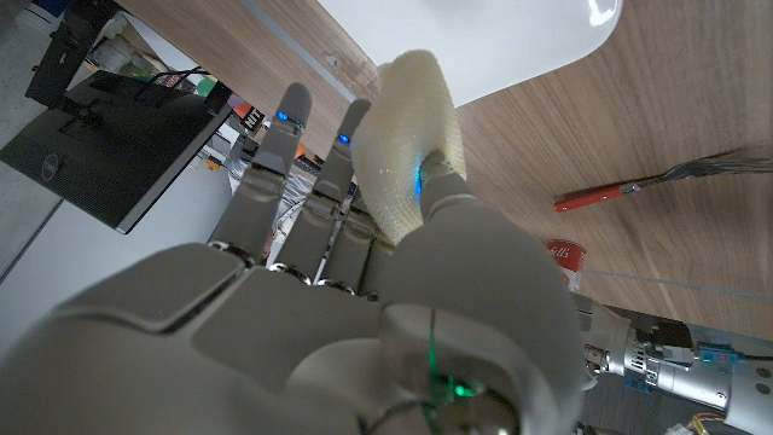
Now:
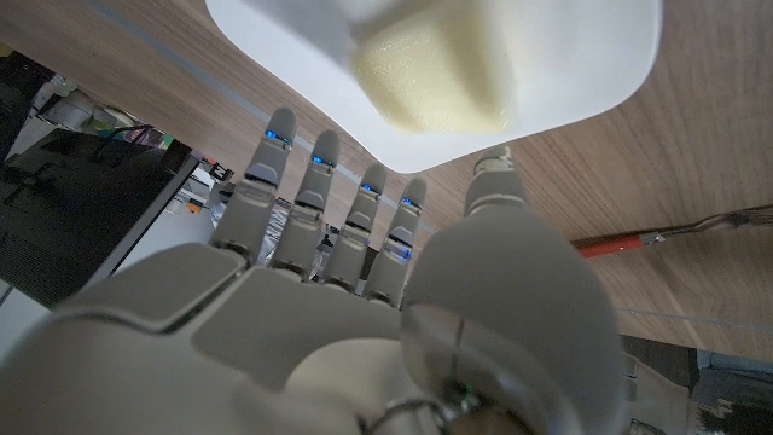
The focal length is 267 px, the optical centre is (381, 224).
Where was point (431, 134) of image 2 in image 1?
[453, 76]
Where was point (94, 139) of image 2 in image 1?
[135, 82]
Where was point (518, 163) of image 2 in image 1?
[522, 110]
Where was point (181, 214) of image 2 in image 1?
[201, 170]
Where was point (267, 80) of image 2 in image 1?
[319, 23]
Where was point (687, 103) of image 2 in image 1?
[653, 55]
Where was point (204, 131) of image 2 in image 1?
[249, 71]
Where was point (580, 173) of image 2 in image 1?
[572, 121]
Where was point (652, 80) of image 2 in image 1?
[627, 33]
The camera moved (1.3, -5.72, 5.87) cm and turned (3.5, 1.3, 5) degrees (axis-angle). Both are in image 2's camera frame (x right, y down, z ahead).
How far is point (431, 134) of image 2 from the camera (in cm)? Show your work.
In image 1: (453, 76)
Lens distortion: small, but non-square pixels can throw off triangulation
Depth by eye ≈ 21.4 cm
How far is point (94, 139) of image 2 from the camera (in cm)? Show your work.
In image 1: (135, 82)
Lens distortion: small, but non-square pixels can throw off triangulation
Depth by eye ≈ 70.1 cm
